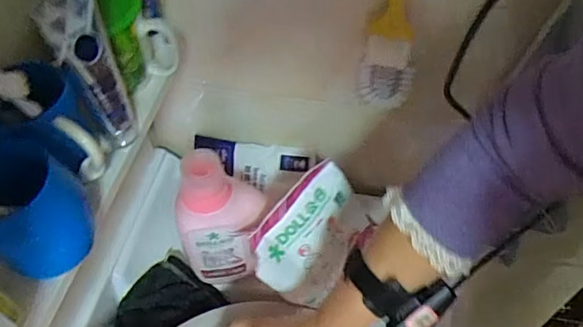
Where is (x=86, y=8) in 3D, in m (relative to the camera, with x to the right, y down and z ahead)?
(-0.153, -0.116, 0.369)

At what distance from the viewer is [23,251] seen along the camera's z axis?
35.5 centimetres

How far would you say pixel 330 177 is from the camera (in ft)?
1.874

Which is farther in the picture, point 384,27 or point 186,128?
point 186,128

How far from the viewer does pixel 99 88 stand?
1.346 ft

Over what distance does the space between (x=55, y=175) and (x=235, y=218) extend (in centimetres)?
23.3

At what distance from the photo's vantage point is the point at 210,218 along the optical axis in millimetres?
553

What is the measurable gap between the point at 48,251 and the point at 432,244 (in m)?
0.292

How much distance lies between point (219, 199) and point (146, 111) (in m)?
0.122

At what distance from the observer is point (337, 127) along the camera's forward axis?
2.260 ft

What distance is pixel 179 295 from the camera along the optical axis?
0.680m

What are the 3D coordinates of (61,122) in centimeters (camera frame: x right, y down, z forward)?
(-17.5, -3.1, 37.5)

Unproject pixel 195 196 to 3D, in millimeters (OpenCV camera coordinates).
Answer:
(-103, 35, 528)

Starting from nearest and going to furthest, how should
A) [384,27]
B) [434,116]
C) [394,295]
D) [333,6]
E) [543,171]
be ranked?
[543,171] → [394,295] → [384,27] → [333,6] → [434,116]

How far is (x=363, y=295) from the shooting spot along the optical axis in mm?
419

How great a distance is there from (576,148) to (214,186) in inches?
13.44

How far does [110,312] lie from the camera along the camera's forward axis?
64.7cm

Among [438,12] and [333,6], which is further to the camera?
[333,6]

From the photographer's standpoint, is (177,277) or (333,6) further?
(177,277)

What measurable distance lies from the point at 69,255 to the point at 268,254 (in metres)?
0.223

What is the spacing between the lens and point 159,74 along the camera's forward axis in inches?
19.72

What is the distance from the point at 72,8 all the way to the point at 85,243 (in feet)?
0.594

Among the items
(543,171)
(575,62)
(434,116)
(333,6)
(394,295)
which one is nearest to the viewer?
(575,62)
